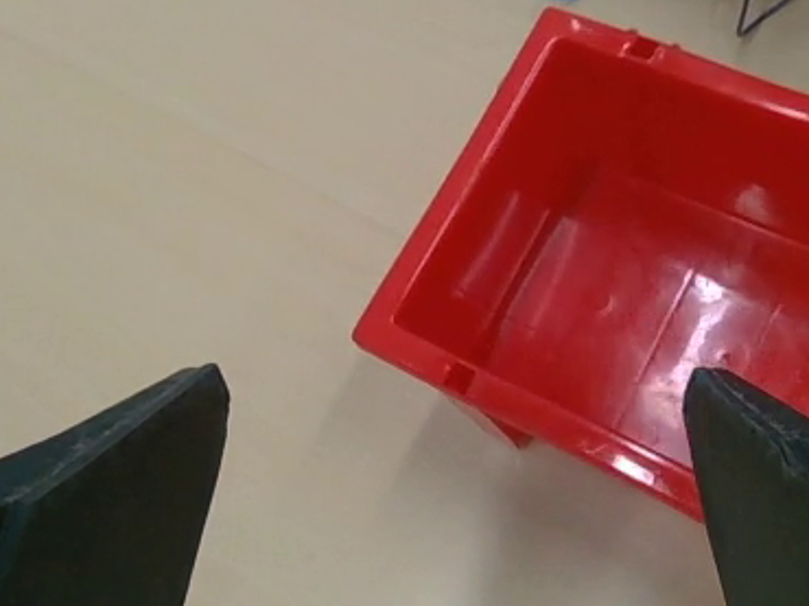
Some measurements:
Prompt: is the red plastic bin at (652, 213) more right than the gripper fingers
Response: Yes

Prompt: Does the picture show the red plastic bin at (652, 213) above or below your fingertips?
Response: Above.

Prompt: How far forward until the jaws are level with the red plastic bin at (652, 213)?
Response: About 13.9 centimeters.

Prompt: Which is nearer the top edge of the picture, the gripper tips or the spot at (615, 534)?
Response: The gripper tips.

